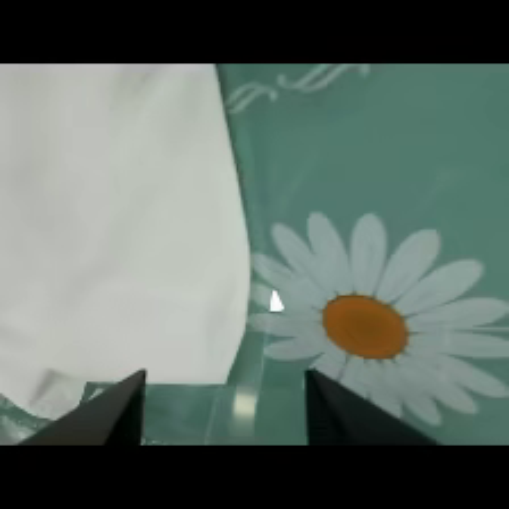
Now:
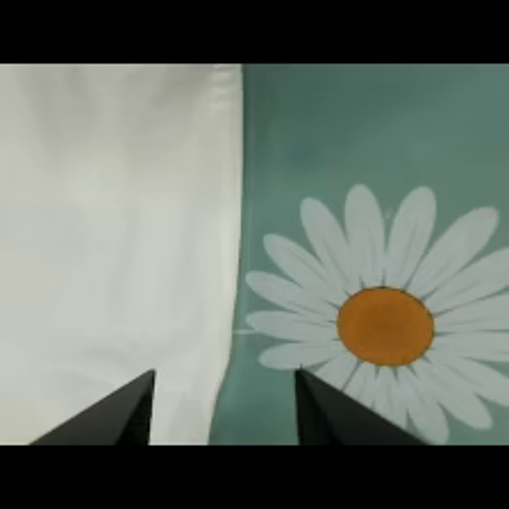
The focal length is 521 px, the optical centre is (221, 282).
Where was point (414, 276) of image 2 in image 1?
[379, 285]
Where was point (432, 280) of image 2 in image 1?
[396, 289]
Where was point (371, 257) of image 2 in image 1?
[339, 270]
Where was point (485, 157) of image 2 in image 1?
[417, 188]
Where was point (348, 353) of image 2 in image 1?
[338, 347]
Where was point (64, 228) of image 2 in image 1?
[92, 249]
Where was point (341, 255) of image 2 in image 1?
[314, 269]
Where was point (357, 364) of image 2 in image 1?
[348, 357]
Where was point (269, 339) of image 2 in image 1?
[270, 336]
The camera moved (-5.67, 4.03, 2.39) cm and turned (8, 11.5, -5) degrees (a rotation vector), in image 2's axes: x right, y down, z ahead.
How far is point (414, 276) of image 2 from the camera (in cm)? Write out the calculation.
In image 1: (379, 285)
Lens distortion: small
Corrected for the turn = (379, 285) rotated by (-8, -11.5, 5) degrees = (267, 366)
Parallax in x = 267 - 414 = -147 px
Pixels from centre = 267 - 221 = 46 px
Depth = (focal length * move right - pixels from centre * move ahead) / parallax = (521 * (-5.67) - 46 * 2.39) / (-147) = (-2954.07 - 109.94) / (-147) = -3064.01 / (-147) = 20.8 cm
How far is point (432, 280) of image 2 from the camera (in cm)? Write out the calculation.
In image 1: (396, 289)
Lens distortion: small
Corrected for the turn = (396, 289) rotated by (-8, -11.5, 5) degrees = (283, 371)
Parallax in x = 283 - 432 = -149 px
Pixels from centre = 283 - 221 = 62 px
Depth = (focal length * move right - pixels from centre * move ahead) / parallax = (521 * (-5.67) - 62 * 2.39) / (-149) = (-2954.07 - 148.18) / (-149) = -3102.25 / (-149) = 20.8 cm
